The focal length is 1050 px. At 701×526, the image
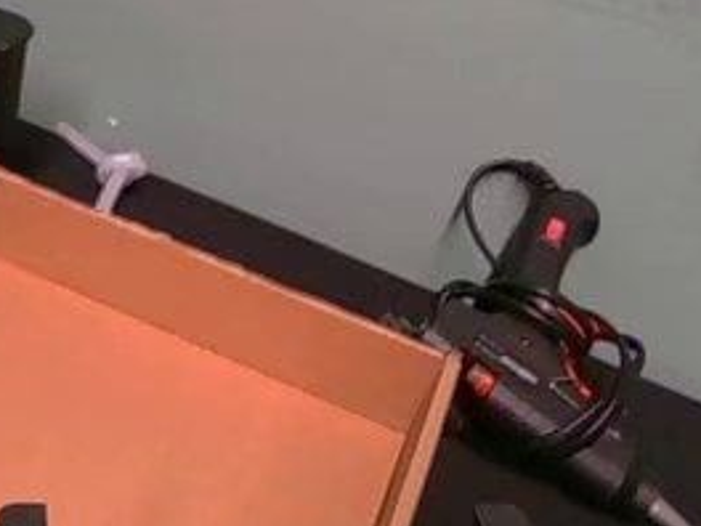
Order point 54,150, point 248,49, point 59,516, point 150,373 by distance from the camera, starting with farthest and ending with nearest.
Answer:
1. point 54,150
2. point 248,49
3. point 150,373
4. point 59,516

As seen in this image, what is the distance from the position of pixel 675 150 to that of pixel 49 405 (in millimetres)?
265

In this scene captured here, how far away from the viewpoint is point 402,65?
0.452 m

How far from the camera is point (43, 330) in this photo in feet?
1.276

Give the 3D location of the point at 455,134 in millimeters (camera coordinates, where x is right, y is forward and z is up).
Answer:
(44, 460, 56)

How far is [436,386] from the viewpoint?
1.208ft

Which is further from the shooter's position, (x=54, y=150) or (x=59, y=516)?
(x=54, y=150)

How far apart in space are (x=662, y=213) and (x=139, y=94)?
0.799 feet

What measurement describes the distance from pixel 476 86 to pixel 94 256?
0.572 feet

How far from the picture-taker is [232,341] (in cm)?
40.2

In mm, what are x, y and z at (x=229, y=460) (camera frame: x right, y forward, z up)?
(-42, 360, -68)

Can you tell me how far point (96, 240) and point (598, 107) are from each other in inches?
8.22

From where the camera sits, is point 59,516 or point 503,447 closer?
point 59,516

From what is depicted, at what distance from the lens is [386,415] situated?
1.301ft

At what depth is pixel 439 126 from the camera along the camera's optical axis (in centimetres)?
46.0

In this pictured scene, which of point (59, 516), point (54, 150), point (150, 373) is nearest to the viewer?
point (59, 516)

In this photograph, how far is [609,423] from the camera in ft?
1.248

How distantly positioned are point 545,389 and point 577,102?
12.3 cm

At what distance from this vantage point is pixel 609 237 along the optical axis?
46.1 centimetres

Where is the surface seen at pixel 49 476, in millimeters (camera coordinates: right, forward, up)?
(-98, 332, -69)

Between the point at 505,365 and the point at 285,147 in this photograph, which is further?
the point at 285,147

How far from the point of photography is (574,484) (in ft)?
1.283

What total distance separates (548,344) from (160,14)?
9.01 inches
